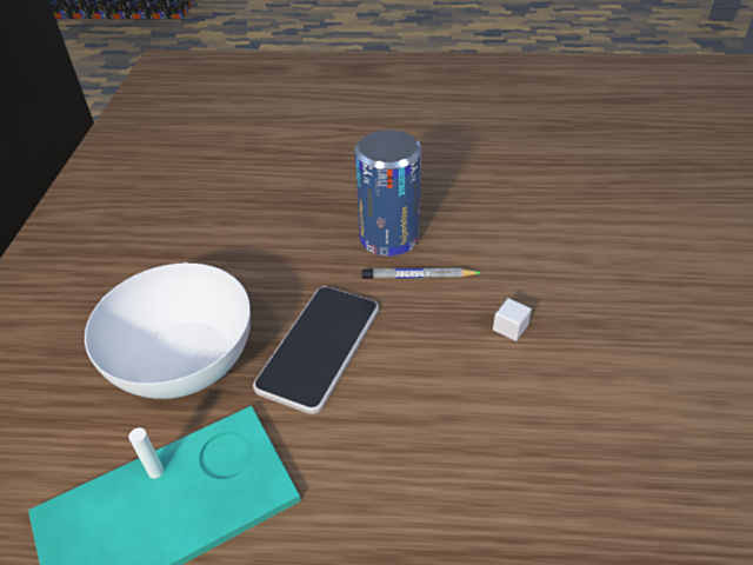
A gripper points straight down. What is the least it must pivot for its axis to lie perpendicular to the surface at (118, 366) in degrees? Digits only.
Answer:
52
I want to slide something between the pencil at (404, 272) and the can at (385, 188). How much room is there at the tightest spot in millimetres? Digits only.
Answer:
23
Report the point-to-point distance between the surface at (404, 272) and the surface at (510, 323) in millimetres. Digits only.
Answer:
127
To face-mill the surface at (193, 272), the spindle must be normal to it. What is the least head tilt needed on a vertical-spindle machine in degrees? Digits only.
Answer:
82
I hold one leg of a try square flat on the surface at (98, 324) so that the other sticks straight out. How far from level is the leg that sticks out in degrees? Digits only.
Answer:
11
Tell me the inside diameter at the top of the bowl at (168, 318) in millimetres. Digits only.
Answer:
139
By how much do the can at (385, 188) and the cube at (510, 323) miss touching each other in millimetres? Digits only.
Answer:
129
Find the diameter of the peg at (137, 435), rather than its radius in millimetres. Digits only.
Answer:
12
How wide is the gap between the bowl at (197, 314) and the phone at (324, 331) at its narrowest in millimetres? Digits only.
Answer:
25
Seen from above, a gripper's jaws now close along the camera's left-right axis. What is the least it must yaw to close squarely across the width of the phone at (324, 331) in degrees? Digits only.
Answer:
25
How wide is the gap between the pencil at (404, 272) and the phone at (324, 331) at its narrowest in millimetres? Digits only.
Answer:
27
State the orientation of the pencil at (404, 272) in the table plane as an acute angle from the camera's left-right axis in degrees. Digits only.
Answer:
1
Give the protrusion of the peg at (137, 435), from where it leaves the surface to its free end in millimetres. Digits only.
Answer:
53
